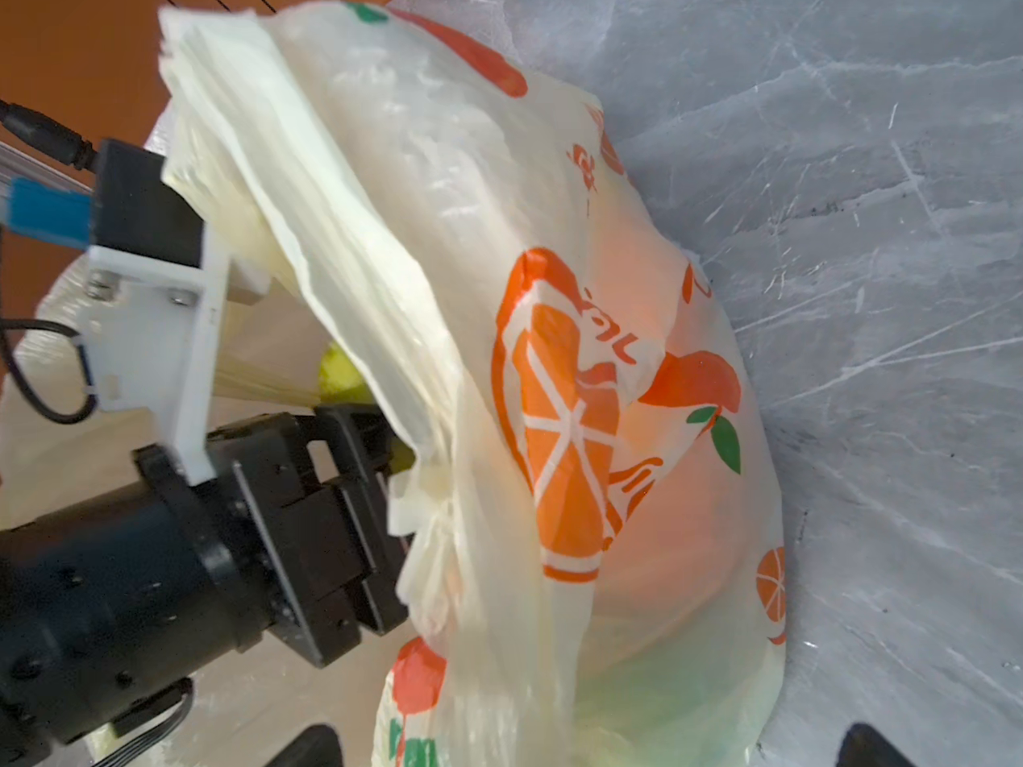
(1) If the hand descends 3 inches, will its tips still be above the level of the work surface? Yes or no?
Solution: yes
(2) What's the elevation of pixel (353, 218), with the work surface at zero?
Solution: 7.5 inches
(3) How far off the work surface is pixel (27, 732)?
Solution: 7.2 inches
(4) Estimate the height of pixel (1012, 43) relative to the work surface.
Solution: 0.0 inches
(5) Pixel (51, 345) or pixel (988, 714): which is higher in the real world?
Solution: pixel (51, 345)
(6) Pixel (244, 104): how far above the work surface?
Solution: 8.0 inches
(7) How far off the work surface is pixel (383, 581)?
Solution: 4.9 inches
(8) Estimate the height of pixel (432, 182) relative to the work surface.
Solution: 7.1 inches
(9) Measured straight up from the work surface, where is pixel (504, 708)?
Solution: 6.4 inches
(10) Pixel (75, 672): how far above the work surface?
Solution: 7.0 inches
